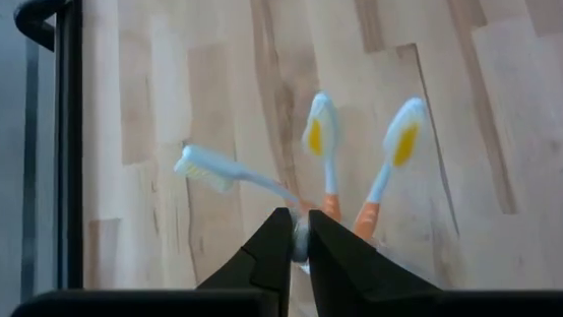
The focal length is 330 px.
Say the depth of pixel x=370, y=41.
a: 0.430 m
b: 0.303 m
b
At what distance from the camera does pixel x=372, y=255 appear?
a: 0.480 m
b: 0.256 m
c: 0.073 m
d: 0.136 m
c
i need the depth for pixel x=381, y=130
a: 0.199 m
b: 0.287 m
b
what depth is pixel x=355, y=22 at
a: 0.165 m
b: 0.309 m
b
